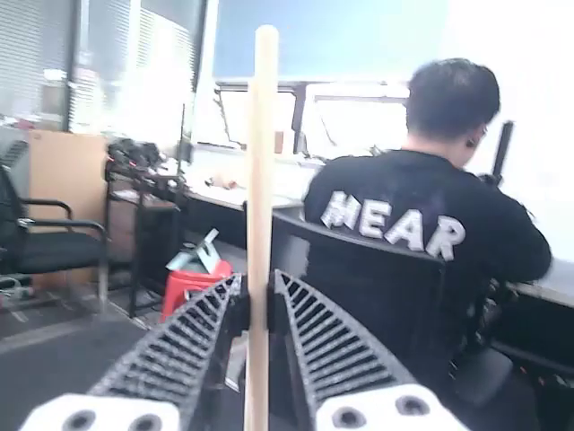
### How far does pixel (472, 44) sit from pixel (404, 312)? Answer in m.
about 1.3 metres

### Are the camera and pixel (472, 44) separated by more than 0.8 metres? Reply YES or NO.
YES

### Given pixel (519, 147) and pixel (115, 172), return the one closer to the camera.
pixel (519, 147)

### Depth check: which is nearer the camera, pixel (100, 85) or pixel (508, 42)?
pixel (508, 42)

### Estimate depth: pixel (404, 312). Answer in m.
about 0.7 metres

